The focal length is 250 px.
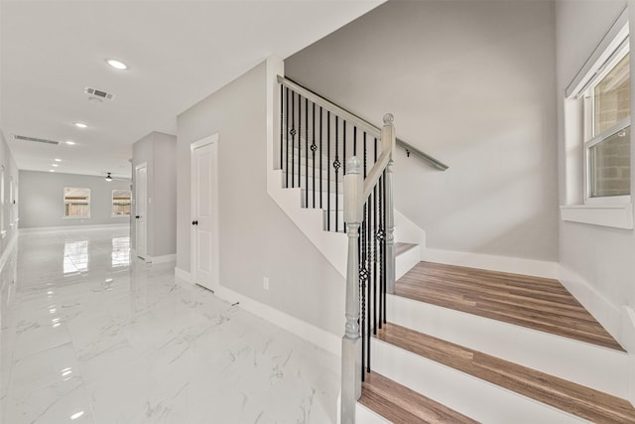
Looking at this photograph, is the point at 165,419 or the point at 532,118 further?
the point at 532,118

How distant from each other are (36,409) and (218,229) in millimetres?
2095

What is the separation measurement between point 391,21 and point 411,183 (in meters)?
1.97

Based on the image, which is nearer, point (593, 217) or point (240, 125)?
point (593, 217)

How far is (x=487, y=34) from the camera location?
246 centimetres

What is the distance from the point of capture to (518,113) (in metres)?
2.35

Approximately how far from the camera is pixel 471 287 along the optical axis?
199 cm

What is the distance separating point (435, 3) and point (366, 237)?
285 cm

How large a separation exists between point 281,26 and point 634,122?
237cm

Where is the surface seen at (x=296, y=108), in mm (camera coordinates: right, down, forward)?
(-335, -1618, 3924)

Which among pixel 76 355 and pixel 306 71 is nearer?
pixel 76 355

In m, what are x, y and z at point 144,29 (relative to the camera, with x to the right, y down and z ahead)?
(-1.50, -1.58, 2.17)

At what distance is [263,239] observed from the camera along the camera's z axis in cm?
273

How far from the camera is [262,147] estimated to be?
2.71 m

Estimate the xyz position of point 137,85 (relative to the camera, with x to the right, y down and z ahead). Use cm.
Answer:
(-230, -161, 320)

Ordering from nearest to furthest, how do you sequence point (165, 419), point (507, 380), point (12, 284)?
point (507, 380), point (165, 419), point (12, 284)

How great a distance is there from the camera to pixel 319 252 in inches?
86.9

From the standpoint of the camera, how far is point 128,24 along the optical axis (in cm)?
211

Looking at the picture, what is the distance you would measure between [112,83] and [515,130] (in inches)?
180

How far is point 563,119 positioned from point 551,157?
336mm

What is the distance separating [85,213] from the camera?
12.7 m

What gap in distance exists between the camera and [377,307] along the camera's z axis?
187 cm

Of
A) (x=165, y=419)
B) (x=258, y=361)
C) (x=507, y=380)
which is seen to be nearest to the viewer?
(x=507, y=380)
